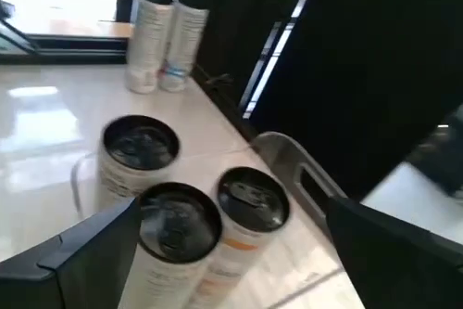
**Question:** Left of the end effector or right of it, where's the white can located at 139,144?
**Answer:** Left, judging by the image.

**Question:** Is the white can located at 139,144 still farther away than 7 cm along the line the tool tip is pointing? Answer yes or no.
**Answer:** Yes

